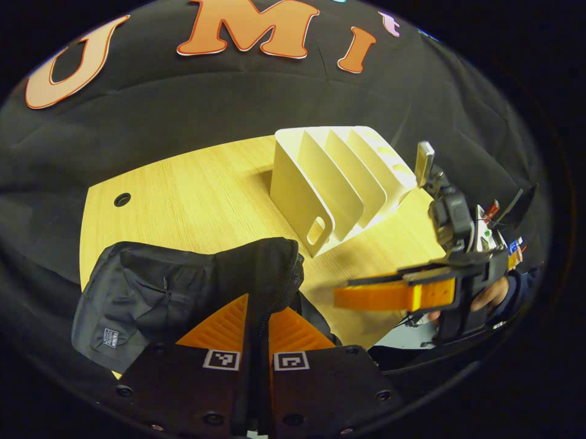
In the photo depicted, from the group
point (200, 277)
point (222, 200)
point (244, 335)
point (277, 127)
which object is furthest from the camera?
point (277, 127)

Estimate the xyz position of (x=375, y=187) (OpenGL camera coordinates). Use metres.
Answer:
(0.185, 0.080, -0.403)

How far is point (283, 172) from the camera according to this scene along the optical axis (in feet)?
1.28

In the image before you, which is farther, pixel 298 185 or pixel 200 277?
pixel 298 185

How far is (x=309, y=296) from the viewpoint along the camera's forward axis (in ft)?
1.19

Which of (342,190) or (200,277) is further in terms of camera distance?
(342,190)

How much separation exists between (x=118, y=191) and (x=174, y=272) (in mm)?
406

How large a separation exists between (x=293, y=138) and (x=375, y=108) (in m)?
0.59

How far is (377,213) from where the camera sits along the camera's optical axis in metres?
0.44

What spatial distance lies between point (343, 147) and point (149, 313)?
0.54 meters

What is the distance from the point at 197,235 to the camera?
388 mm

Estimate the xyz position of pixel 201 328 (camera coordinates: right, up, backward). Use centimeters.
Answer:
(-4.6, -6.8, -8.1)

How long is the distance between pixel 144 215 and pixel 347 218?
48.2 centimetres

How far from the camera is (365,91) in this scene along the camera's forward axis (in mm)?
607

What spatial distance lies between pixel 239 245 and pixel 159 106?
1.532 feet

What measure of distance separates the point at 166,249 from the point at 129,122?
0.41 metres

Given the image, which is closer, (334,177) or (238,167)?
(334,177)

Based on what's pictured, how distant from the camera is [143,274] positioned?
24.4 centimetres

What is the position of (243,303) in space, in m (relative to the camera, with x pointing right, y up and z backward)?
(-0.032, -0.065, -0.118)

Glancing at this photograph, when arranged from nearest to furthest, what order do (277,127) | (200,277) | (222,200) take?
(200,277)
(222,200)
(277,127)

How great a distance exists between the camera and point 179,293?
0.25 metres

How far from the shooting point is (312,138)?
388 mm

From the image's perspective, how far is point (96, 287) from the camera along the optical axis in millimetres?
180
